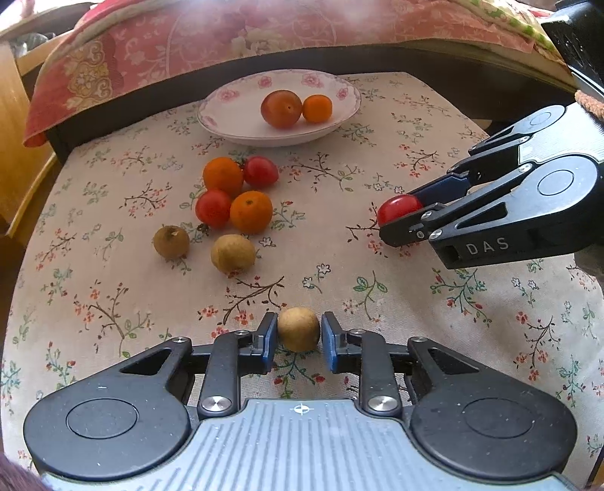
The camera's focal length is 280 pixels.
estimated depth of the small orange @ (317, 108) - 27.3 centimetres
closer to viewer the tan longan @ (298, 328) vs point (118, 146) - the tan longan @ (298, 328)
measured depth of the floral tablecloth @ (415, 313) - 17.4 centimetres
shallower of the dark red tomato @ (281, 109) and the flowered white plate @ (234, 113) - the dark red tomato
